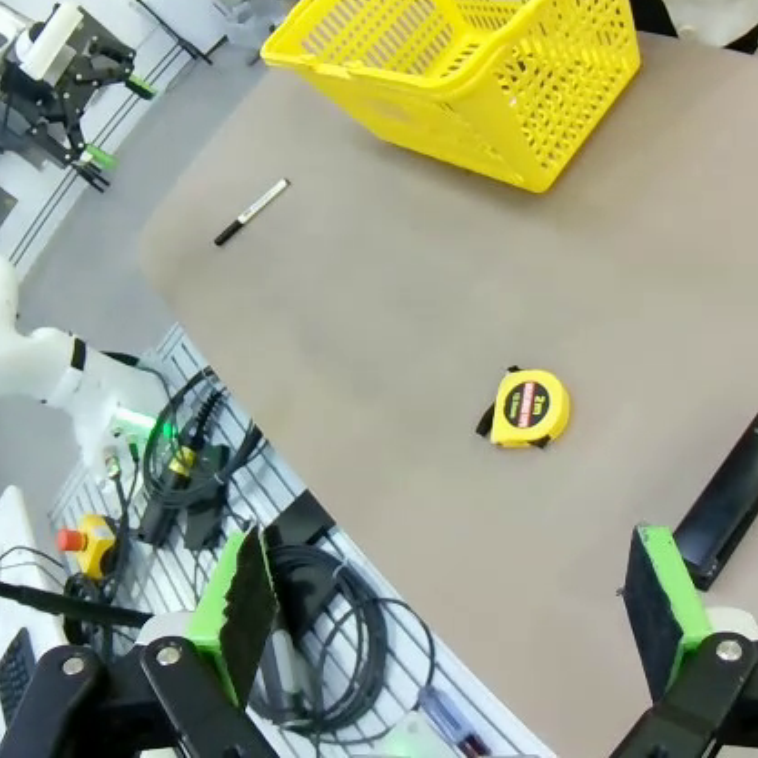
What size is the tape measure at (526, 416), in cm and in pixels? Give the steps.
True size ~ 6.3 cm
Edges: (511, 446), (549, 373)
Apparent size = sqrt((549 - 511)**2 + (446 - 373)**2) = 82 px
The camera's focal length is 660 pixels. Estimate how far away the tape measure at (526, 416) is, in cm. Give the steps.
Depth = focal length * true size / apparent size = 660 * 6.3 / 82 = 50.7 cm
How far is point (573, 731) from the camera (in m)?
0.388
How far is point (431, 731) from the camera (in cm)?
56.8
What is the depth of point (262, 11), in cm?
345.7
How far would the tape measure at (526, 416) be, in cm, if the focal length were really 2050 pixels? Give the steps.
Depth = focal length * true size / apparent size = 2050 * 6.3 / 82 = 157.5 cm
